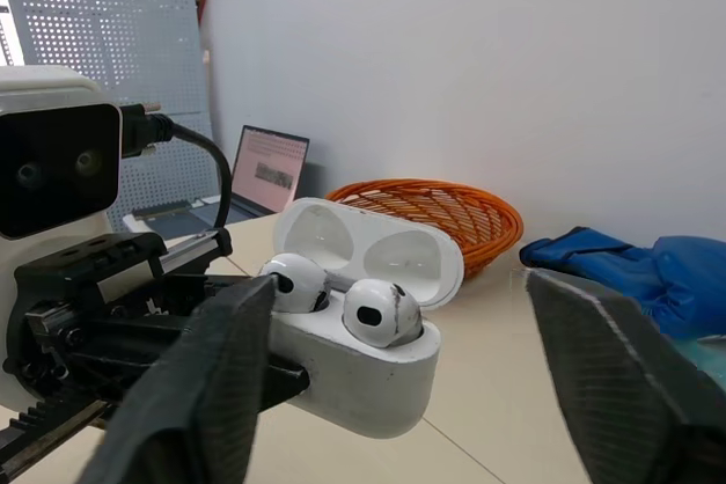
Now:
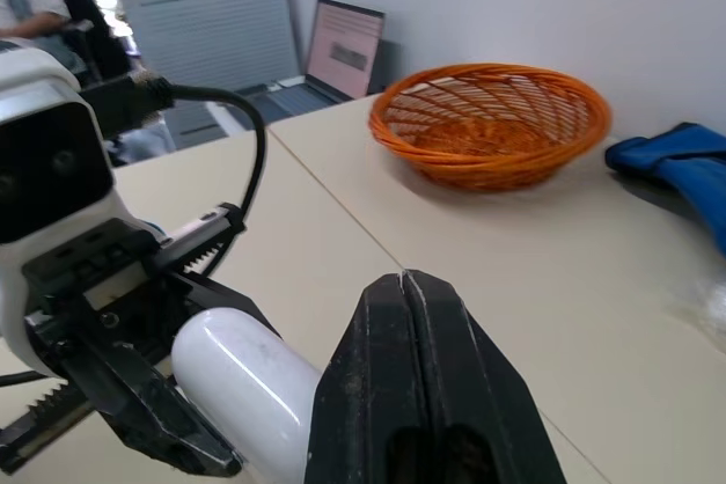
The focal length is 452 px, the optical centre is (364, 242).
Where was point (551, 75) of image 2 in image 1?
[465, 189]
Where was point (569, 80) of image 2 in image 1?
[481, 193]
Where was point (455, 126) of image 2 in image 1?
hidden
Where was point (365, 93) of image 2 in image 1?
hidden
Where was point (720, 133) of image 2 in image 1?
[608, 234]
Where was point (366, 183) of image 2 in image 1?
hidden
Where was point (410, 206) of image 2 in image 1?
hidden
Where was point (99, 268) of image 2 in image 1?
moved
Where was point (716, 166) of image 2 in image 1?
[613, 257]
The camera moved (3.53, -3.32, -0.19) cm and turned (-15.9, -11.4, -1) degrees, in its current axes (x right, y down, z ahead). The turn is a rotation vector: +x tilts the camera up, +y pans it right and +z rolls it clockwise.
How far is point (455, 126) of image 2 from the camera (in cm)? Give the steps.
Same point in image 1: hidden, so can't triangulate
Depth ≈ 63.6 cm
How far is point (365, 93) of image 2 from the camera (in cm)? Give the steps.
Same point in image 1: hidden, so can't triangulate
Depth ≈ 96.8 cm
